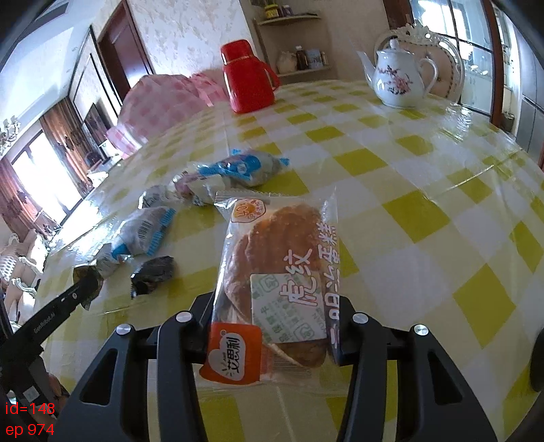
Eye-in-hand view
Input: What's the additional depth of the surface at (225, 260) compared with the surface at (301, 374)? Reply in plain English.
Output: That's about 0.028 m.
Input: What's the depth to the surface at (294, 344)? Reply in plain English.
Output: Its depth is about 0.068 m.
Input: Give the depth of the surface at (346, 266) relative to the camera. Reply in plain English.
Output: I'd say 0.154 m.
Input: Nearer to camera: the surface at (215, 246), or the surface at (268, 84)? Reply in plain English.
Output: The surface at (215, 246) is in front.
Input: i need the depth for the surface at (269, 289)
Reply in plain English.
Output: Close to 0.080 m.
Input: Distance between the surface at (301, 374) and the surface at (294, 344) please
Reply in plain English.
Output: I'd say 0.013 m.
